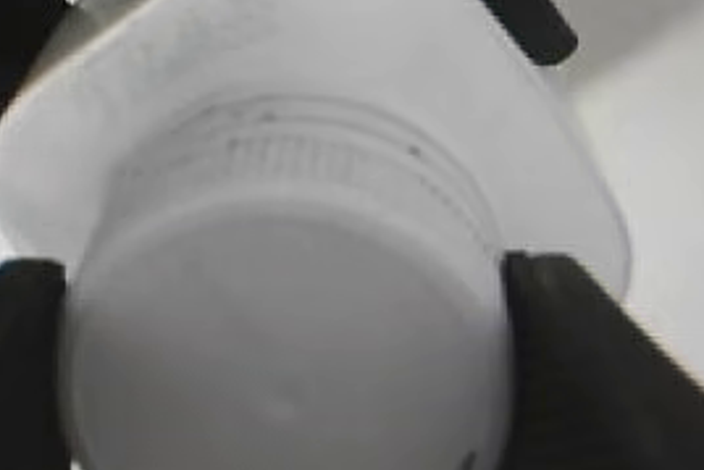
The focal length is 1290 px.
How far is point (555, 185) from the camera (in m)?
0.131
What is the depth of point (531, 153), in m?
0.130
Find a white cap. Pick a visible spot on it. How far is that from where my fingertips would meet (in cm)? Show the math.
Where the fingertips would meet: at (287, 356), depth ~ 12.1 cm
White cap: at (285, 355), depth ~ 10.7 cm
Ahead = object depth - fingertip depth = 10.7 - 12.1 = -1.4 cm
Right of the fingertips ~ 0.0 cm
Down from the fingertips ~ -0.3 cm
Distance = sqrt(ahead**2 + right**2 + down**2) = sqrt((-1.4)**2 + 0.0**2 + (-0.3)**2) = 1.4 cm
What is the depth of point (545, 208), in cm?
13.1
